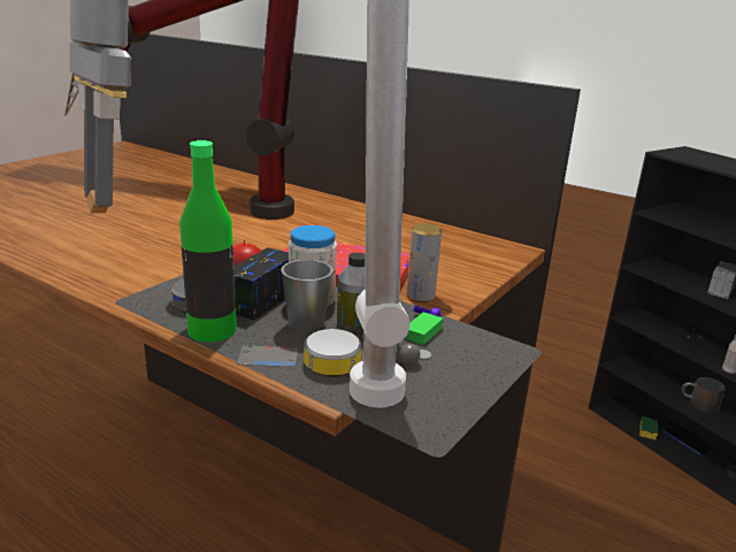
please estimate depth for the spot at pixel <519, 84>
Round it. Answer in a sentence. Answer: The photo places the spot at pixel <519, 84> at a depth of 1.35 m.
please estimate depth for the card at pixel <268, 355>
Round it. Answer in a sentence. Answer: The photo places the card at pixel <268, 355> at a depth of 0.99 m.
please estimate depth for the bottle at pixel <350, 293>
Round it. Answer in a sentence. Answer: The photo places the bottle at pixel <350, 293> at a depth of 1.03 m.
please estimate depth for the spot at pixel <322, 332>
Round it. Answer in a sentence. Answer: The photo places the spot at pixel <322, 332> at a depth of 0.99 m.
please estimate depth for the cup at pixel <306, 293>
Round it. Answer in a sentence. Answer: The photo places the cup at pixel <306, 293> at a depth of 1.02 m.
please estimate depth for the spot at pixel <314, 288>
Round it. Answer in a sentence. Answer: The photo places the spot at pixel <314, 288> at a depth of 1.01 m.
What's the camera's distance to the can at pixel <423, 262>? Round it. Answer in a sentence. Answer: From the viewpoint of this photo, the can at pixel <423, 262> is 1.14 m away.
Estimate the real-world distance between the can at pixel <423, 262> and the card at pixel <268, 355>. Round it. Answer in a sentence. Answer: From the can at pixel <423, 262> to the card at pixel <268, 355> it is 0.32 m.
